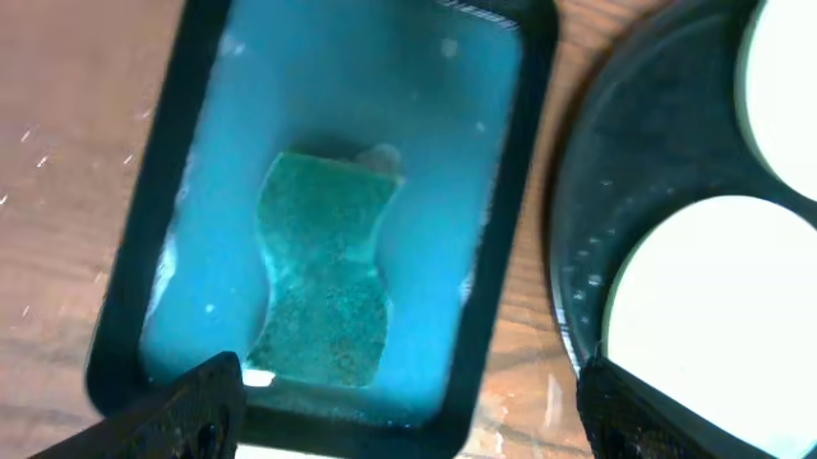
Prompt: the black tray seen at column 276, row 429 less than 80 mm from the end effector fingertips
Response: no

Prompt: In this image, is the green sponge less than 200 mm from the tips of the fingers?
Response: yes

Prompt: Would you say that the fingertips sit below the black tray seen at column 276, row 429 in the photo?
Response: no

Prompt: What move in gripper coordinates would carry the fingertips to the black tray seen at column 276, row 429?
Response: left: 76 mm / down: 131 mm / forward: 89 mm

